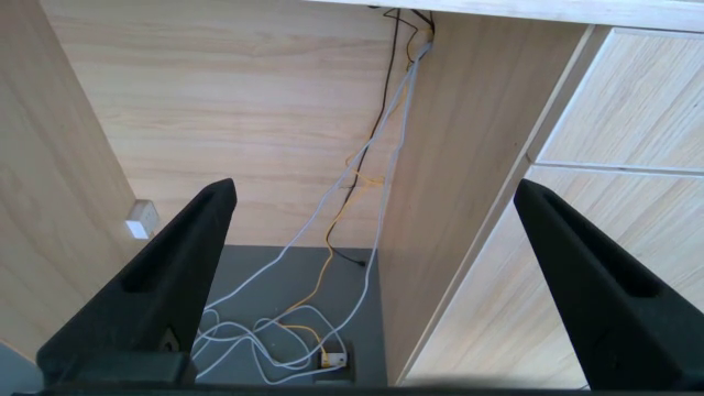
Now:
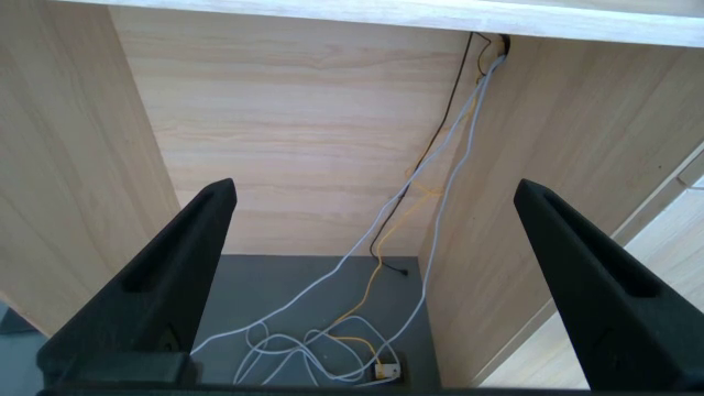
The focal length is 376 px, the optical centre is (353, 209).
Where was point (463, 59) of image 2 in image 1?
[393, 47]
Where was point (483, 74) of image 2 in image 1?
[412, 61]
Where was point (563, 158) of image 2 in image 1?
[462, 142]
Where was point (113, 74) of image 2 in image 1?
[43, 58]
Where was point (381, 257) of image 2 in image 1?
[339, 249]
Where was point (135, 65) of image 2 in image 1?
[70, 51]
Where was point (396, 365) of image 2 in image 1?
[343, 354]
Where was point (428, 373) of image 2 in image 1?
[374, 363]
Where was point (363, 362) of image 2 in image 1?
[309, 350]
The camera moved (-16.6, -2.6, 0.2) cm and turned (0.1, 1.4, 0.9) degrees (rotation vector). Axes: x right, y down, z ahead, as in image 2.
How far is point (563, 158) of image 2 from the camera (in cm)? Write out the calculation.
Match in image 1: (462, 142)
Lens distortion: small
Without the rotation = (462, 142) rotated by (-0.1, -1.4, -0.9) degrees = (451, 142)
Shift in x = 451 - 563 = -112 px
Pixels from centre = 451 - 353 = 98 px
Depth = (focal length * move right - pixels from centre * move ahead) / shift = (376 * (-16.6) - 98 * 0.2) / (-112) = (-6241.6 - 19.6) / (-112) = -6261.2 / (-112) = 55.9 cm
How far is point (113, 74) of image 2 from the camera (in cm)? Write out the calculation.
Match in image 1: (43, 58)
Lens distortion: small
Without the rotation = (43, 58) rotated by (-0.1, -1.4, -0.9) degrees = (25, 61)
Shift in x = 25 - 113 = -88 px
Pixels from centre = 25 - 353 = -328 px
Depth = (focal length * move right - pixels from centre * move ahead) / shift = (376 * (-16.6) - (-328) * 0.2) / (-88) = (-6241.6 - (-65.6)) / (-88) = -6176 / (-88) = 70.2 cm
